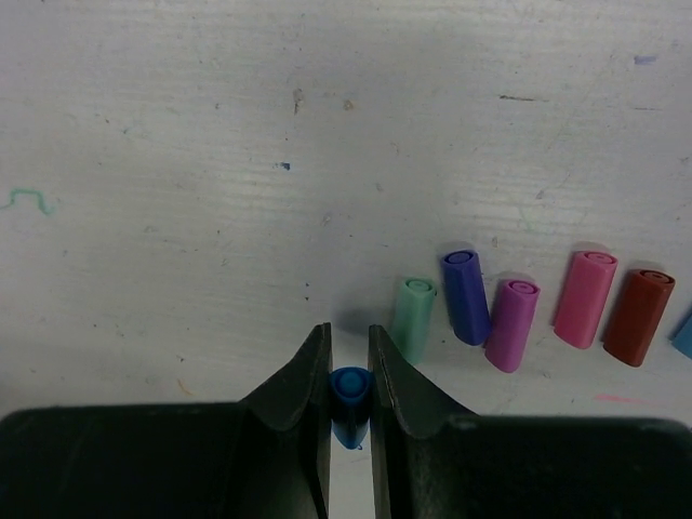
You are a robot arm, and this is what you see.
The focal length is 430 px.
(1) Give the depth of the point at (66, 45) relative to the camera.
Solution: 12.8 cm from the camera.
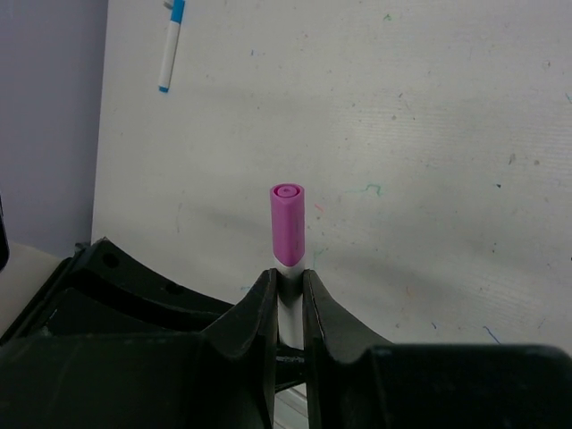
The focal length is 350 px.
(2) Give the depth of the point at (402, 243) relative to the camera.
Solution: 29.8 cm from the camera.
